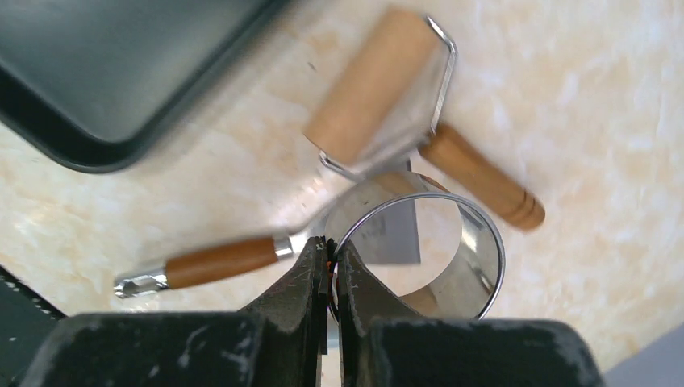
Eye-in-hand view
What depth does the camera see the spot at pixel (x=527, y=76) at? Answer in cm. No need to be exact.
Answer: 26
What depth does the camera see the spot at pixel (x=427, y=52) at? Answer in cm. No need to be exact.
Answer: 21
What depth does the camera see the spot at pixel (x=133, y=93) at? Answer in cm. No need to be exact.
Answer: 22
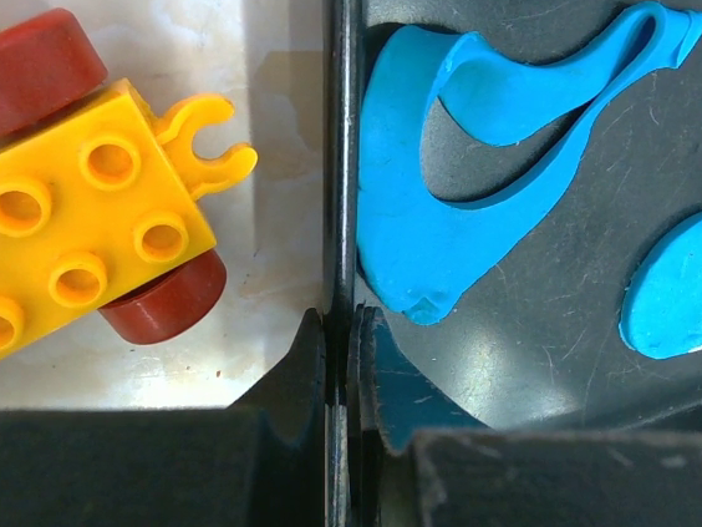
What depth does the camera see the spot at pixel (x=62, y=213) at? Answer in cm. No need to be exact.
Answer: 9
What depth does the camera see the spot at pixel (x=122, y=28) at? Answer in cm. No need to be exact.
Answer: 10
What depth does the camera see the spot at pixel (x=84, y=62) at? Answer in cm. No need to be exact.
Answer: 9
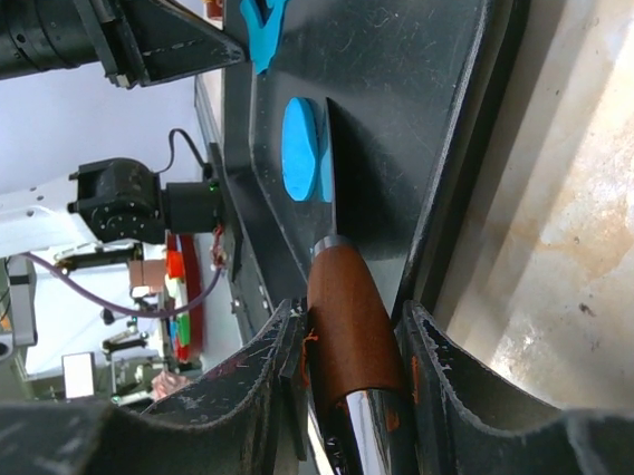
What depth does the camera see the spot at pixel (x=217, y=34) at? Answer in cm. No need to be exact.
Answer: 40
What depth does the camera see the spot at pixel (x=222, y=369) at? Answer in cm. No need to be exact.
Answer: 10
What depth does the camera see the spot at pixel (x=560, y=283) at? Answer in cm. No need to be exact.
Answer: 12
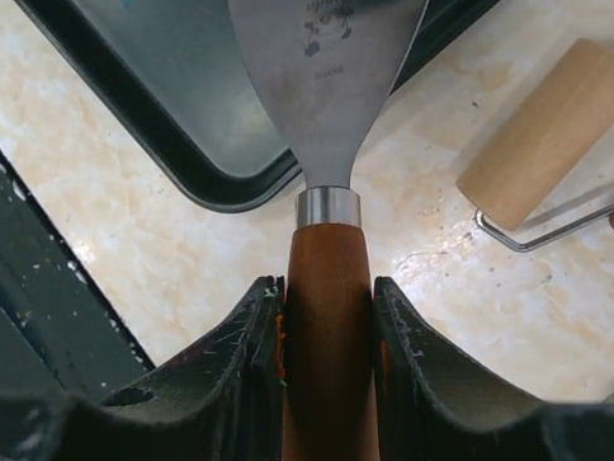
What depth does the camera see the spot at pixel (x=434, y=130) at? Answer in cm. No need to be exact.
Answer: 30
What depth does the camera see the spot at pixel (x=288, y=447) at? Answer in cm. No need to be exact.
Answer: 14
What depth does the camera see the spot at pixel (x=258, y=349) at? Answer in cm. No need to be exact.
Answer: 10
